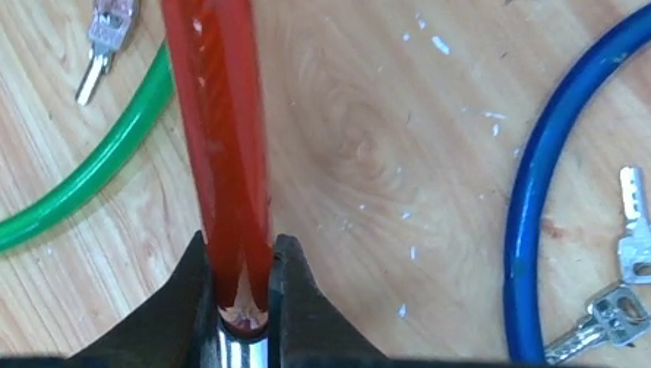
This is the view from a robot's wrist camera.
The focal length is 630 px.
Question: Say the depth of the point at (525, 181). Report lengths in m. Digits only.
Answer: 0.224

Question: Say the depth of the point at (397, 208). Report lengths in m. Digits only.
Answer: 0.236

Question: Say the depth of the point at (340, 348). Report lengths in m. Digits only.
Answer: 0.082

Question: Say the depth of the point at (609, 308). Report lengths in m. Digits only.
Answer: 0.224

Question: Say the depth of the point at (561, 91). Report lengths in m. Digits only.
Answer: 0.229

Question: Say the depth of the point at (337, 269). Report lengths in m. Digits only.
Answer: 0.235

